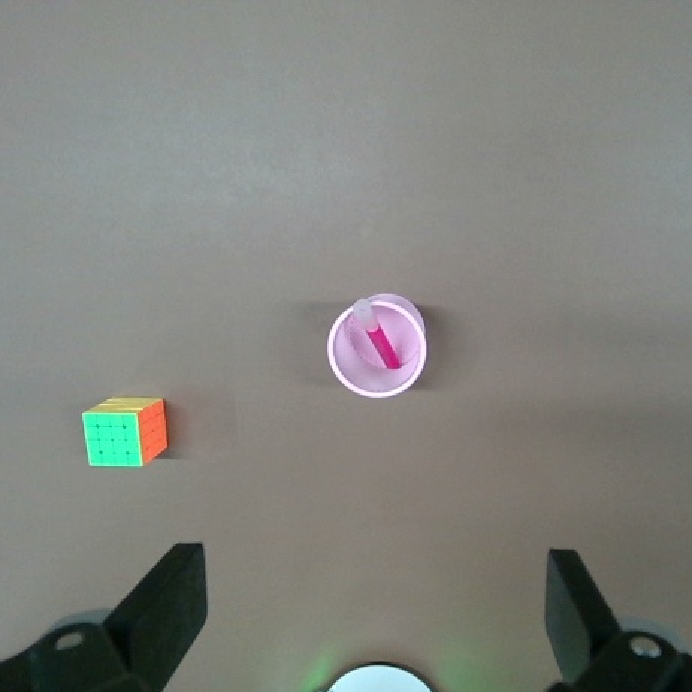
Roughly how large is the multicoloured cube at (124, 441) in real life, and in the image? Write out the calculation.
Physical size ≈ 7.3 cm
Opposite edges: (124, 398), (124, 465)
Size in pixels = 465 − 398 = 67 px
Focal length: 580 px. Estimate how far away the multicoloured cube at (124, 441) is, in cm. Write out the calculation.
Depth = focal length × physical size / size in pixels = 580 × 7.3 / 67 = 63.2 cm
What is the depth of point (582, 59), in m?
0.551
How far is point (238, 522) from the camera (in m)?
0.676
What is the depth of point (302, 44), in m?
0.561
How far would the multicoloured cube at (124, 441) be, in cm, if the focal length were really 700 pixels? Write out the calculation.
Depth = focal length × physical size / size in pixels = 700 × 7.3 / 67 = 76.3 cm
